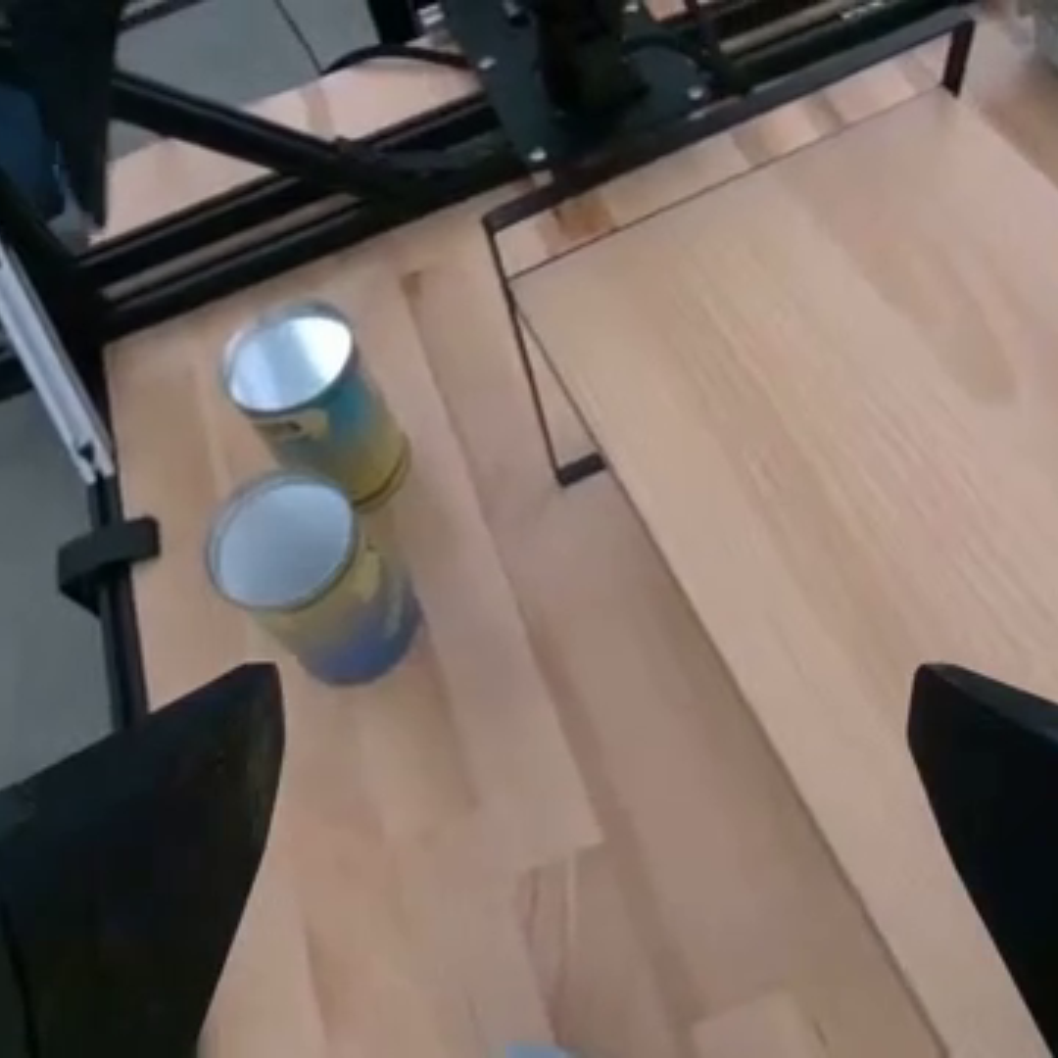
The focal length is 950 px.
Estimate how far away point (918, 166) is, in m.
0.367
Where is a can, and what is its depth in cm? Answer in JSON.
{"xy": [304, 571], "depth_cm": 39.5}
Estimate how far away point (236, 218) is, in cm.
63.6
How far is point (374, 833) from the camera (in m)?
0.430
